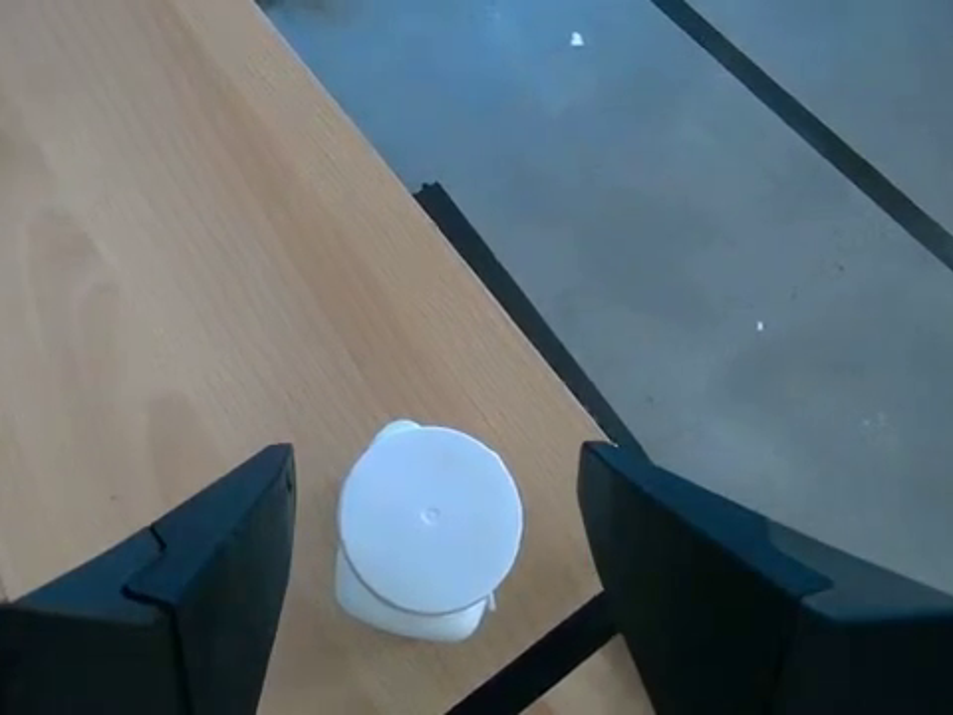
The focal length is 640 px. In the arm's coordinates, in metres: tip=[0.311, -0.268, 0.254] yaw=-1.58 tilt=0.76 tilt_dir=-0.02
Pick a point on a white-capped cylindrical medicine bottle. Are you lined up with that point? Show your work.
White-capped cylindrical medicine bottle: at (427, 531)
Spot straight below the gripper: (434, 499)
Error right in the image ≈ -0.002 m
Error up in the image ≈ -0.007 m
Image right, in the arm's axes = (cos(yaw), sin(yaw)) = (cos(-1.58), sin(-1.58)) = (-0.009, -1.000)
Image up, in the arm's axes = (-sin(yaw), cos(yaw)) = (1.000, -0.009)
Move = error right × image right + error up × image up = -0.002 × (-0.009, -1.000) + (-0.007) × (1.000, -0.009) = (-0.007, 0.002) m
Goal = tip + move = (0.311, -0.268) + (-0.007, 0.002) = (0.304, -0.266) m
Distance to move = √((-0.007)² + 0.002²) = 0.007 m
Lined up (within 0.02 m)? 0.007 < 0.02, so yes
